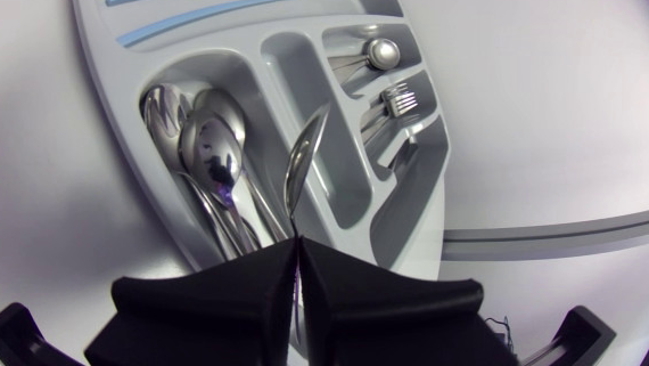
How much distance separates the camera from the point at (277, 133)? Use a full sentence. The point at (277, 133) has a depth from the camera of 12.6 cm.
what is distance of the point at (220, 132) to the camera
Use a full sentence. The point at (220, 132) sits 11.9 cm from the camera.
What distance separates the point at (450, 273) from the camera? Use a full sentence. The depth of the point at (450, 273) is 85.3 cm.
Can you tell how far the point at (446, 49) is from the camera? Use a full sentence. The picture puts the point at (446, 49) at a depth of 49.5 cm.
The point at (97, 84) nearer to the lens than the point at (329, 24)? True or false? True
